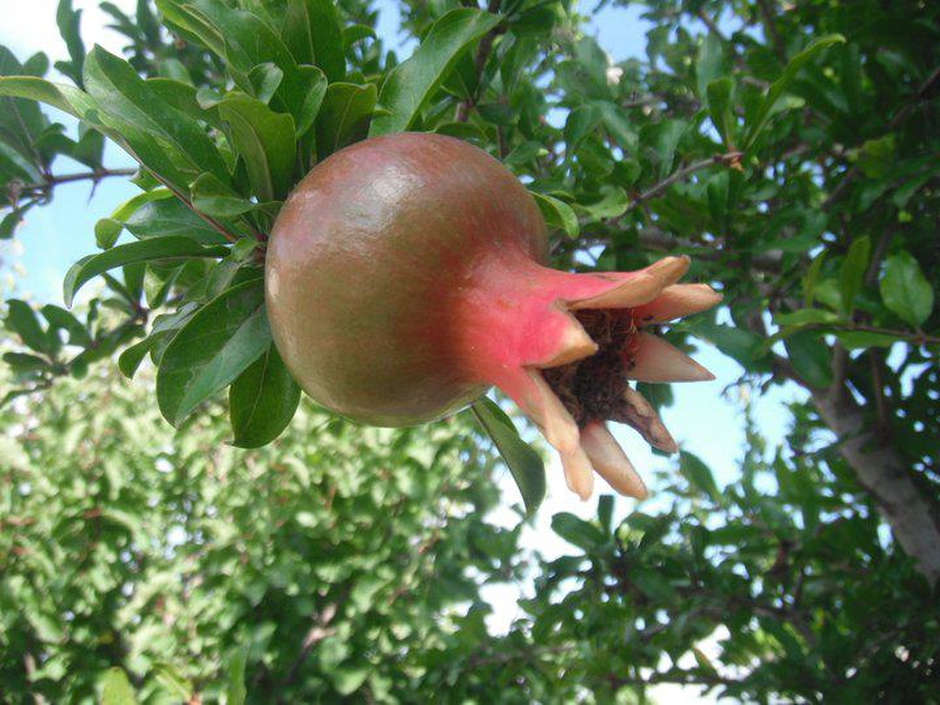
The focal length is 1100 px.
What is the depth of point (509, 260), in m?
0.243
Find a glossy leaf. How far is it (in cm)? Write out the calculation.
Pixel: (133, 256)
Opposite edges: (65, 276), (226, 248)
Size in pixels = sqrt((226 - 65)^2 + (276 - 248)^2) = 163 px
True size ≈ 3.9 cm
Depth = focal length * true size / size in pixels = 1100 * 3.9 / 163 = 26.3 cm
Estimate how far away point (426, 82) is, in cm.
27.7
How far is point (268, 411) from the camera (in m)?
0.283
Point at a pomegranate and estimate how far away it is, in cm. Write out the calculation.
Pixel: (465, 306)
Opposite edges: (277, 219), (708, 376)
Size in pixels = sqrt((708 - 277)^2 + (376 - 219)^2) = 459 px
True size ≈ 10.0 cm
Depth = focal length * true size / size in pixels = 1100 * 10.0 / 459 = 24.0 cm
